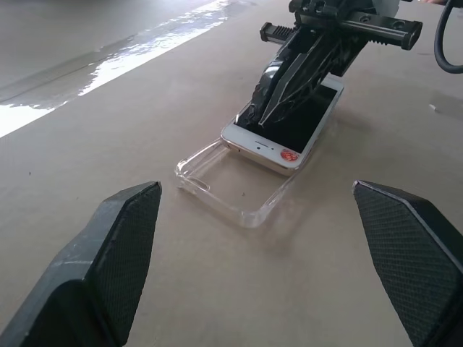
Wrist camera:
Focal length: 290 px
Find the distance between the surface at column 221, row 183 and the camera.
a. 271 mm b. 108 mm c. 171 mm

c

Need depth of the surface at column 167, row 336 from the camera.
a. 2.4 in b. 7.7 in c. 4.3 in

c

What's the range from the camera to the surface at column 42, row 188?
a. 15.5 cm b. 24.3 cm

a

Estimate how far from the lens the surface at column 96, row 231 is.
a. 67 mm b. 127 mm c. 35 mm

a

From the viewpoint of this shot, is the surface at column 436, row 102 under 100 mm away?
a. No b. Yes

a

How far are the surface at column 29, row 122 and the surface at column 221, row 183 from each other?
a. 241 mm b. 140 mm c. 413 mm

b

